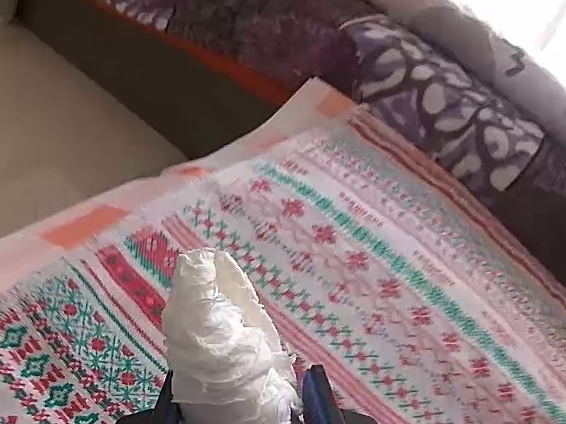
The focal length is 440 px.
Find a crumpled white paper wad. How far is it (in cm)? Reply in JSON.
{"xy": [235, 365], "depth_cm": 9.6}
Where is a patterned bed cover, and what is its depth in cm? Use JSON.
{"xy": [397, 287], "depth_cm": 28.5}
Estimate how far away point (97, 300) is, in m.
0.212
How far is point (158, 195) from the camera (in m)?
0.275
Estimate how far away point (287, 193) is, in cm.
30.7
